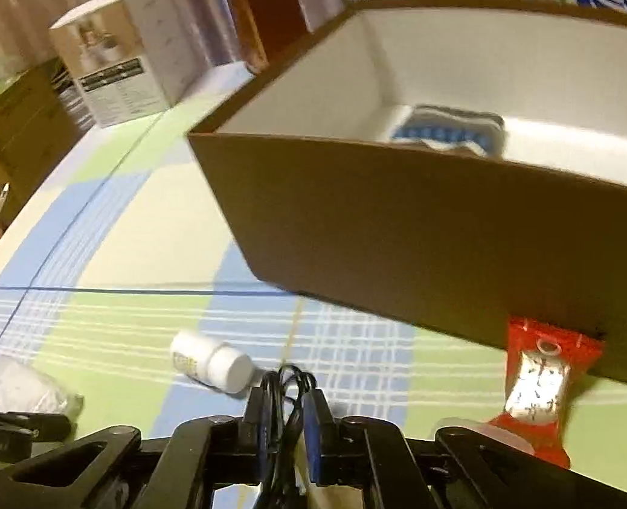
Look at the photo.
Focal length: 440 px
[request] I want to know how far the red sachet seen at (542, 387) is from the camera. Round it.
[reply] About 0.18 metres
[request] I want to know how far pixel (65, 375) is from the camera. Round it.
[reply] About 0.29 metres
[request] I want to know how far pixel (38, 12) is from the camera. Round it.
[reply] About 1.35 metres
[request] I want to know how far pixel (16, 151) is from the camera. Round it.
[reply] About 1.02 metres
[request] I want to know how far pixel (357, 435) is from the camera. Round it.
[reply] About 0.09 metres
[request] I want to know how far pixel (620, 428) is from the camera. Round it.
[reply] About 0.18 metres
